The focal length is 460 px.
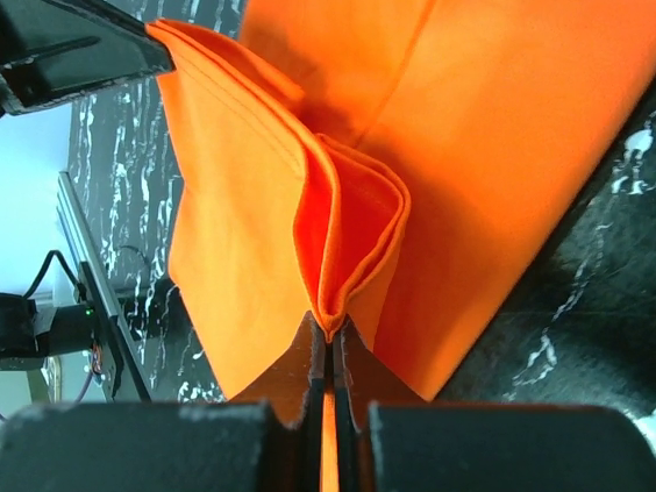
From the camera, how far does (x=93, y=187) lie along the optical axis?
60.1 cm

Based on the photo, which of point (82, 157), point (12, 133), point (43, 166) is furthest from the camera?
point (43, 166)

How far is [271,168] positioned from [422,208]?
0.085m

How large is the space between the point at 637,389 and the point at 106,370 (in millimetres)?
596

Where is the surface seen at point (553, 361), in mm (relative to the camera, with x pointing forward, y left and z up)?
(150, -76, -39)

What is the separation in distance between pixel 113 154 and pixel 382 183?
17.58 inches

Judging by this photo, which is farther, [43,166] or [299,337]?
[43,166]

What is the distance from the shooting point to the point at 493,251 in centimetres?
16.0

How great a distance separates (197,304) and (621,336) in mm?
269

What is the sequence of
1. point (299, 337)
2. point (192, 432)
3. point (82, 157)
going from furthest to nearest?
1. point (82, 157)
2. point (299, 337)
3. point (192, 432)

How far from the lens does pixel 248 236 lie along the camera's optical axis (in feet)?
0.862

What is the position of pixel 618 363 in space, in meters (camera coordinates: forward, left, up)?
(0.134, -0.088, -0.036)

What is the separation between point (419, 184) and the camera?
179mm

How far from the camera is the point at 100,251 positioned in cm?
59.8

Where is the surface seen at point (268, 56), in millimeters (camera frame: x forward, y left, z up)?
(245, 32, 101)

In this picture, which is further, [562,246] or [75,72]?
[75,72]

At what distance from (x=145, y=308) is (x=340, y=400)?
1.440ft

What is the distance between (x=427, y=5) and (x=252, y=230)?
14.3cm

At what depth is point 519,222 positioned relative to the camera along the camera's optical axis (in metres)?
0.153

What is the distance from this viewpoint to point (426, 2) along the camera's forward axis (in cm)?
17.1

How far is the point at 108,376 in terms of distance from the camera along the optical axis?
1.873 feet

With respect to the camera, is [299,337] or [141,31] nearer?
[299,337]

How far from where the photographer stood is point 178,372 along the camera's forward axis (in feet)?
1.356
